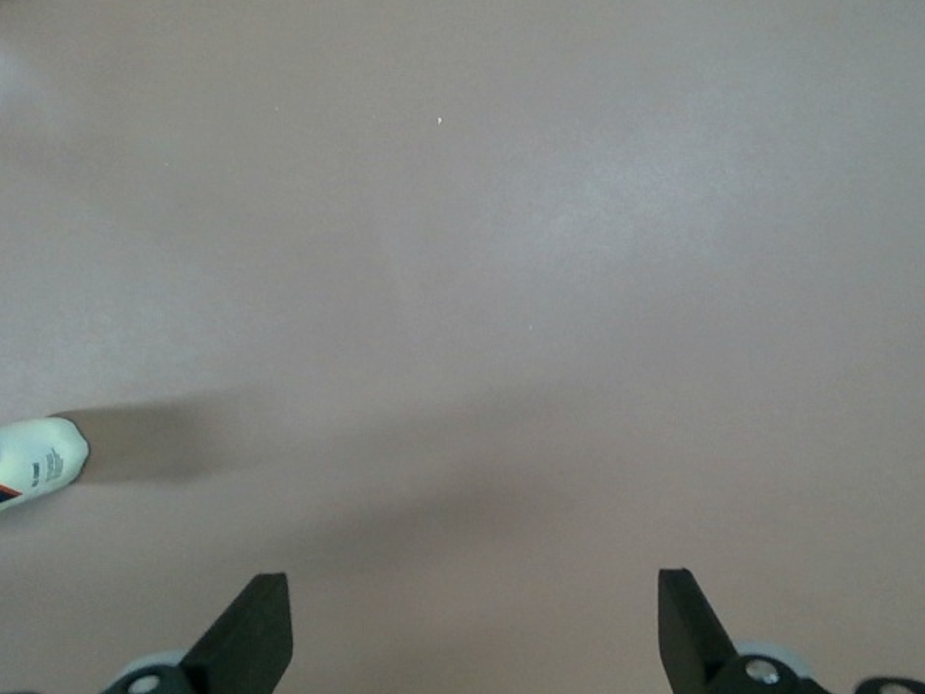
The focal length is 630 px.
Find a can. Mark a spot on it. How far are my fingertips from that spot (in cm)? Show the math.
Where the fingertips would meet: at (475, 581), depth: about 16.4 cm
Can: at (36, 458), depth: about 55.1 cm
Forward = object depth - fingertip depth = 55.1 - 16.4 = 38.7 cm
Right of the fingertips: about -41.6 cm
Down from the fingertips: about 3.4 cm
Straight-line distance = sqrt(forward^2 + right^2 + down^2) = sqrt(38.7^2 + (-41.6)^2 + 3.4^2) = 56.9 cm
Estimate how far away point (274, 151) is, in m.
0.59
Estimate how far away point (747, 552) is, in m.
0.60
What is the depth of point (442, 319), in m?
0.59
